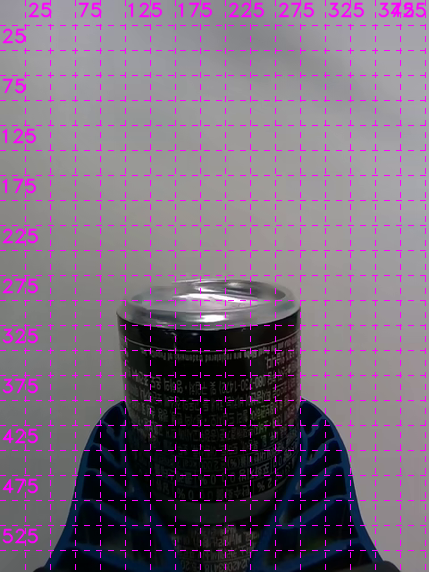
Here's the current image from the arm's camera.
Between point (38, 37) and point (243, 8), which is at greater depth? Point (243, 8).
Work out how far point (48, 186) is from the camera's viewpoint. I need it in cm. 17.7 cm.
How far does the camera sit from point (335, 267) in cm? 23.2 cm.
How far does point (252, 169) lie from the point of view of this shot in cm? 22.8 cm.
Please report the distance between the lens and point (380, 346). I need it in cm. 22.8 cm.
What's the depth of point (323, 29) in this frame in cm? 29.9 cm.
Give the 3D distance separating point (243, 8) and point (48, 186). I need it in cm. 21.7 cm.
